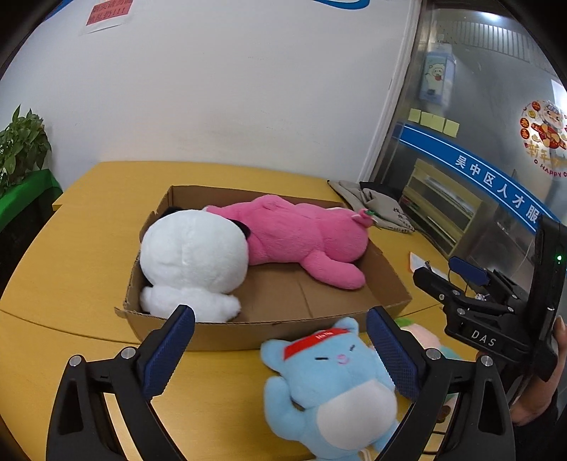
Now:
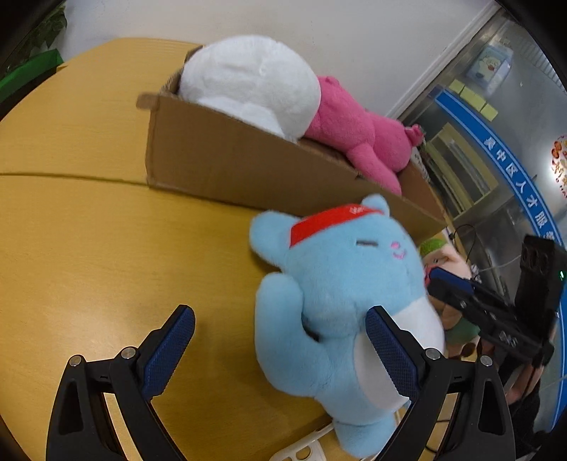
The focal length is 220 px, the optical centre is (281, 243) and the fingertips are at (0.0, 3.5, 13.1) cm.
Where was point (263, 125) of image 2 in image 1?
[199, 302]
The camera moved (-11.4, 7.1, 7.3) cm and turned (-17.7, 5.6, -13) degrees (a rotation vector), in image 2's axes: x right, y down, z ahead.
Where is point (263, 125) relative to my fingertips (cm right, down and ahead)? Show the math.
In image 1: (199, 302)
Lens distortion: too large to triangulate
Depth: about 17.4 cm
Right of the camera: about -1.6 cm
Down from the camera: about -10.5 cm
Offset = (right, down, depth) - fingertips = (-1.6, -10.5, 17.4) - (0.0, 3.5, 13.1) = (-1.6, -14.0, 4.3) cm
Between the fingers? no
